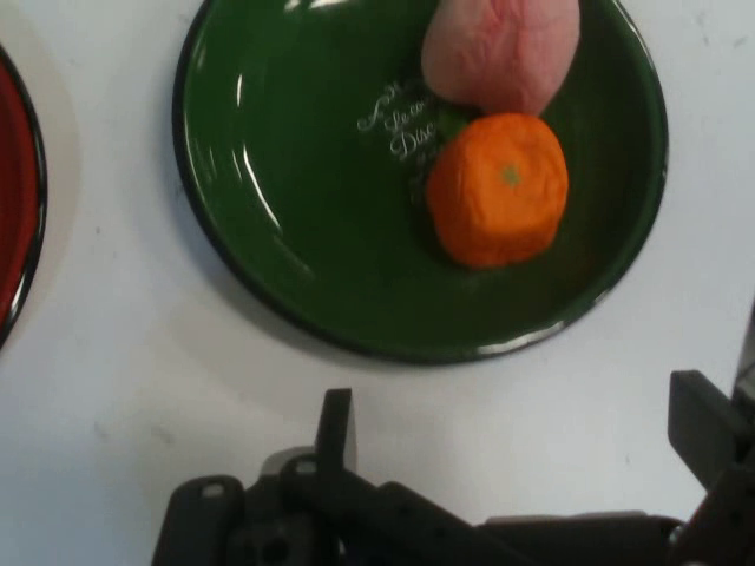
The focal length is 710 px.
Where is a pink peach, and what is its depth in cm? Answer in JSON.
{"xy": [501, 46], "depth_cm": 30.6}
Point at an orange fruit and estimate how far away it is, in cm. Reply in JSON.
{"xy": [499, 190], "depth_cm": 29.8}
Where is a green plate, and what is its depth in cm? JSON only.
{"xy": [308, 142], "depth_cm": 34.3}
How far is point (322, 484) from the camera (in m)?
0.12
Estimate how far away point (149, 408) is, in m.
0.31
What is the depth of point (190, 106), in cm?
31.1
